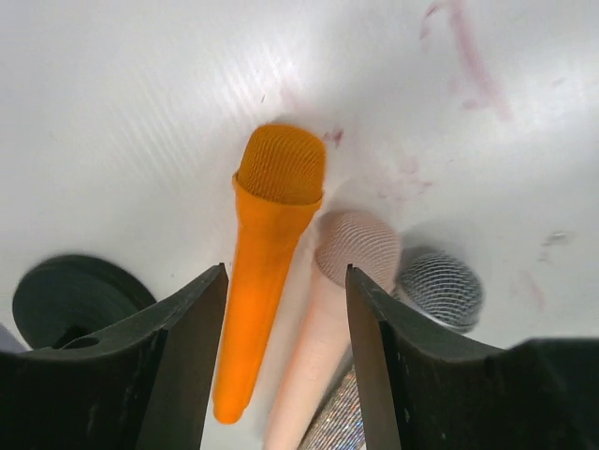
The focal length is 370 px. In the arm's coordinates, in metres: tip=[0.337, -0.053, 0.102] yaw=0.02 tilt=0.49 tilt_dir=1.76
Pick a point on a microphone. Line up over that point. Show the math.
Microphone: at (279, 177)
Going straight down, the gripper lands at: (298, 229)
Error right in the picture ~ -0.008 m
Error up in the picture ~ 0.029 m
Picture right, in the arm's axes = (cos(yaw), sin(yaw)) = (cos(0.02), sin(0.02)) = (1.000, 0.020)
Picture up, in the arm's axes = (-sin(yaw), cos(yaw)) = (-0.020, 1.000)
Move = error right * picture right + error up * picture up = -0.008 * (1.000, 0.020) + 0.029 * (-0.020, 1.000) = (-0.009, 0.029) m
New position = tip + move = (0.337, -0.053) + (-0.009, 0.029) = (0.328, -0.024) m
Distance to move = sqrt((-0.009)**2 + 0.029**2) = 0.030 m
Lined up before the move (within 0.02 m)? 0.030 >= 0.02, so no
